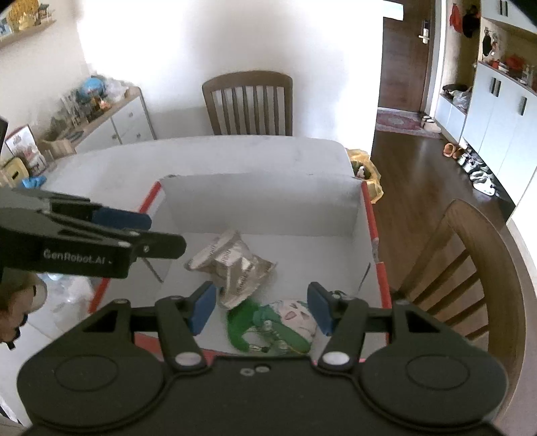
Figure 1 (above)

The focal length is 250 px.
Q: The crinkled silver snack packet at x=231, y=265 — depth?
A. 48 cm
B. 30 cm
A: B
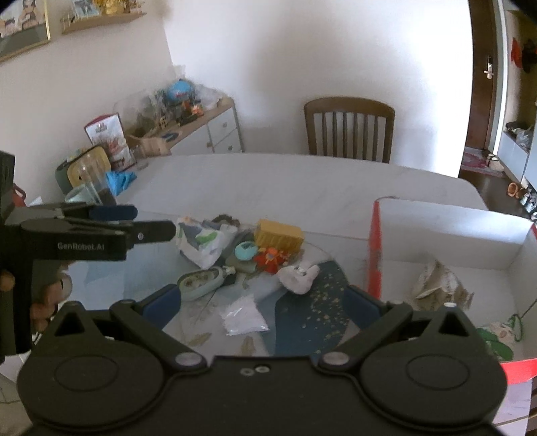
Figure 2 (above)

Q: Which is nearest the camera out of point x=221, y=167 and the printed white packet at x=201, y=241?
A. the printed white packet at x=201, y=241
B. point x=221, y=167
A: A
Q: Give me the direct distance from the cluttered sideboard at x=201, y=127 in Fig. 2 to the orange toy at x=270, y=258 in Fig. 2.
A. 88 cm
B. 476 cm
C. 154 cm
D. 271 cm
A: A
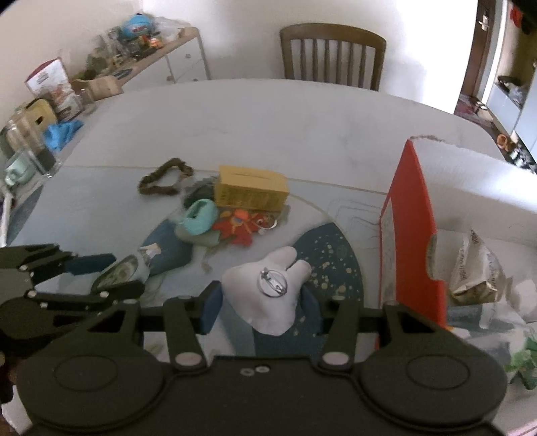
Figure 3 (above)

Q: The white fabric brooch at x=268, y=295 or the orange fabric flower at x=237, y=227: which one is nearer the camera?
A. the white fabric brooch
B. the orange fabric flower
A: A
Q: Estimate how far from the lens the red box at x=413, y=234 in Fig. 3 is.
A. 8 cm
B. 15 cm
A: B
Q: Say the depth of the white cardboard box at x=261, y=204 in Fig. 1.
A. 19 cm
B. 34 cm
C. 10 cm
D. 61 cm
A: B
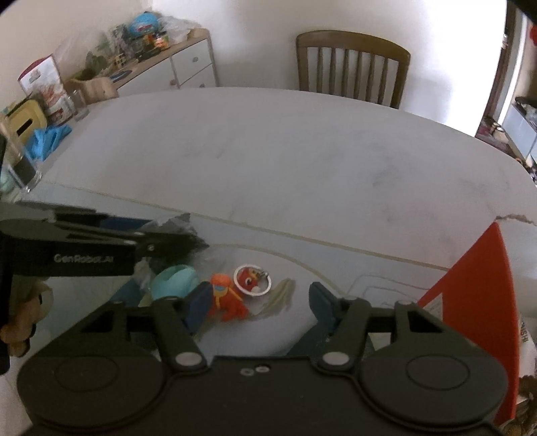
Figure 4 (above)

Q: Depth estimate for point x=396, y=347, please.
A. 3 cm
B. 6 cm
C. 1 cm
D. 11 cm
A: B
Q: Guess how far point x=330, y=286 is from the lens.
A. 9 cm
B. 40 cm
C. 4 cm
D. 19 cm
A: D
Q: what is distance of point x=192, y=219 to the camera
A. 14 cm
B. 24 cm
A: B
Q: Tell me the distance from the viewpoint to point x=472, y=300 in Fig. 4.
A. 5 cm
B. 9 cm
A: B
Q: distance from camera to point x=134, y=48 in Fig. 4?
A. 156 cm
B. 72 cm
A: B
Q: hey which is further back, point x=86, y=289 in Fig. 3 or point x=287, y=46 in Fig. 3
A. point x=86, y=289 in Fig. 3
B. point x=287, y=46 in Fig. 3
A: B
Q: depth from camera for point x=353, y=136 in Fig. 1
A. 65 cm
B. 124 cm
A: B
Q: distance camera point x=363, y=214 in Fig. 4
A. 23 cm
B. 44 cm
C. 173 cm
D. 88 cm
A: A
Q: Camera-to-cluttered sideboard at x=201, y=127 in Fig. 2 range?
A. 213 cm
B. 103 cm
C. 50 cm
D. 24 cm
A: B
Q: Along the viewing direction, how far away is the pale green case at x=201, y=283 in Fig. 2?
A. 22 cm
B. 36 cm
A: B
